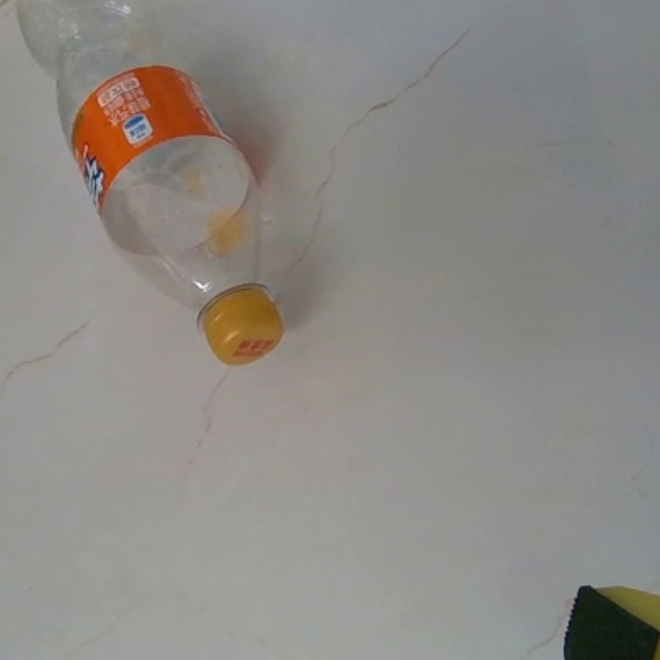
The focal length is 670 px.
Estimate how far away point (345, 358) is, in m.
0.274
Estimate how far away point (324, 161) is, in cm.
29.9
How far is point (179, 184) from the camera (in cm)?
26.9
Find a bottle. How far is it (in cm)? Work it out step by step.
Position in the image: (173, 186)
Edges: (89, 193), (219, 128)
Size in the image = √((219 - 89)² + (193 - 128)²) = 145 px
Real size ≈ 6.3 cm
Distance from the camera = focal length · real size / size in the image = 670 · 6.3 / 145 = 29.1 cm
